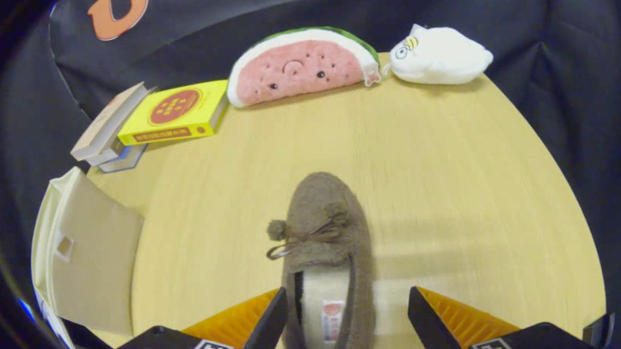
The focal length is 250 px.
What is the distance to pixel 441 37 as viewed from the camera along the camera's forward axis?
34.0 centimetres

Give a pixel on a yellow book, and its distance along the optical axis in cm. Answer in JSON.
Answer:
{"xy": [175, 113], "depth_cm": 48.5}

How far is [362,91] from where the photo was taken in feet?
1.534

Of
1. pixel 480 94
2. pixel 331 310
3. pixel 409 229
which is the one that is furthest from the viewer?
pixel 480 94

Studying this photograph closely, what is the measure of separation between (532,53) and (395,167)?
0.767 m

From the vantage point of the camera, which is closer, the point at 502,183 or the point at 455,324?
the point at 455,324

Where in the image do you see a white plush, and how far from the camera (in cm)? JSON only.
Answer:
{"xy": [440, 57], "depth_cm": 33.9}

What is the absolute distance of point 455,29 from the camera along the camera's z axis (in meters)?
0.526

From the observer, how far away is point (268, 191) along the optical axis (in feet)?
1.118

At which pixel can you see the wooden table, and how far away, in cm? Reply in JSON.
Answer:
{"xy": [455, 161], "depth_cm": 29.7}

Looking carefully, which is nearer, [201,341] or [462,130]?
[201,341]

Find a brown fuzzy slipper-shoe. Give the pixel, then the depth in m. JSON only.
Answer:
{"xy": [326, 261], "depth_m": 0.183}

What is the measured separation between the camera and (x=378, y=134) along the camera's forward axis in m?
0.371

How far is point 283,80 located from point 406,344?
1.628 ft

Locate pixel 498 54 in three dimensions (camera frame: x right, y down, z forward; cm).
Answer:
(58.4, -47.3, 54.0)

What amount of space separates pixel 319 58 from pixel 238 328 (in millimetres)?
461

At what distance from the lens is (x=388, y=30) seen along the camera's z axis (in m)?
0.593

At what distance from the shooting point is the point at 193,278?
0.273 metres

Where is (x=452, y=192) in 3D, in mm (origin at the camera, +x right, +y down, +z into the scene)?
(171, 25, 267)

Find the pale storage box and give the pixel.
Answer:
(85, 255)

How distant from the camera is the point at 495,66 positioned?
1.899 feet

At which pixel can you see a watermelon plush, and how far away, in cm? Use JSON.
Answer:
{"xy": [304, 66], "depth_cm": 42.1}

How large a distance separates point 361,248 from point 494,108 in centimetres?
39.8
